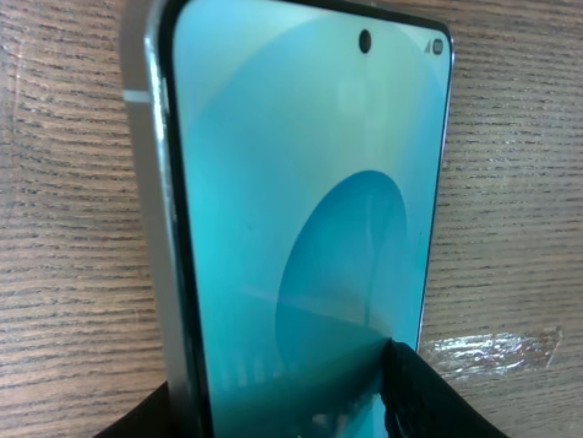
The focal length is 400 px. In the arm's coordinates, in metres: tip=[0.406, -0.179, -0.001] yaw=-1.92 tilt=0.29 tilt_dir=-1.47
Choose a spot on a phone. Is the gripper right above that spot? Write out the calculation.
Phone: pixel (289, 90)
Going straight down, the gripper lands at: (308, 362)
Error right in the picture ≈ -0.006 m
Error up in the picture ≈ 0.062 m
Picture right, in the arm's axes = (cos(yaw), sin(yaw)) = (cos(-1.92), sin(-1.92)) = (-0.342, -0.940)
Picture up, in the arm's axes = (-sin(yaw), cos(yaw)) = (0.940, -0.342)
Move = error right · picture right + error up · picture up = -0.006 · (-0.342, -0.940) + 0.062 · (0.940, -0.342) = (0.060, -0.016) m
Target = tip + move = (0.406, -0.179) + (0.060, -0.016) = (0.466, -0.195) m
Length of the move = √(0.060² + (-0.016)²) = 0.062 m
Lined up (within 0.02 m)? 0.062 ≥ 0.02, so no
